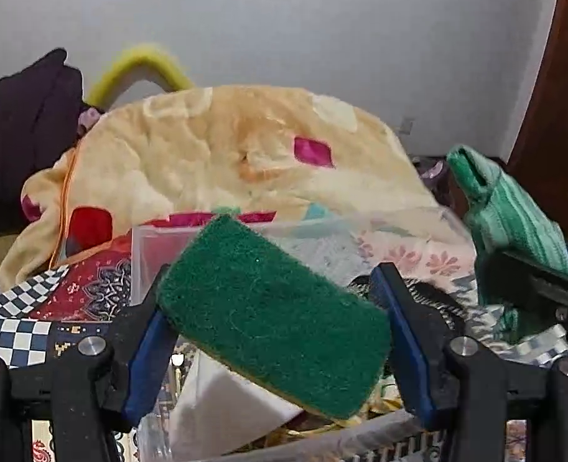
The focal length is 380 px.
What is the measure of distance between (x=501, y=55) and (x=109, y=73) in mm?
2015

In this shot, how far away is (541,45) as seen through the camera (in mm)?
1720

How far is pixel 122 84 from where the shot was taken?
4.374 feet

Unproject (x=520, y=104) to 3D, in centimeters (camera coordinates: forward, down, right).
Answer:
(198.2, -74.2, 150.2)

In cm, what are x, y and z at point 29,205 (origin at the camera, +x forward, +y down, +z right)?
(53.7, -2.8, -42.4)

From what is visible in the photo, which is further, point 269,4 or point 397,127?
point 397,127

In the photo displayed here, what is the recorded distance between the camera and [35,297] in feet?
1.092

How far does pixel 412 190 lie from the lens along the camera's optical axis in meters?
0.769

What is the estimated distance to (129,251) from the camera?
0.420m

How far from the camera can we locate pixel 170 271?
0.322ft

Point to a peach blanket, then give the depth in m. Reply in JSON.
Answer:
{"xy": [231, 152], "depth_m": 0.720}

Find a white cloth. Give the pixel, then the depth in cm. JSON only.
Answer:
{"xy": [231, 414], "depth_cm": 17.1}

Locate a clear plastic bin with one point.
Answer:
(157, 246)

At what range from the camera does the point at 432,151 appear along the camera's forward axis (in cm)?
204.0

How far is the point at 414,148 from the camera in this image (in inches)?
78.10

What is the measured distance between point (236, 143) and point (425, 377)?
2.277ft

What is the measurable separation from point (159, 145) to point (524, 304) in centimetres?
68.6

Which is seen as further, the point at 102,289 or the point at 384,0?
the point at 384,0

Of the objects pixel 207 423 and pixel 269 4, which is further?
pixel 269 4

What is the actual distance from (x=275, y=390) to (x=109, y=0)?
1502 mm
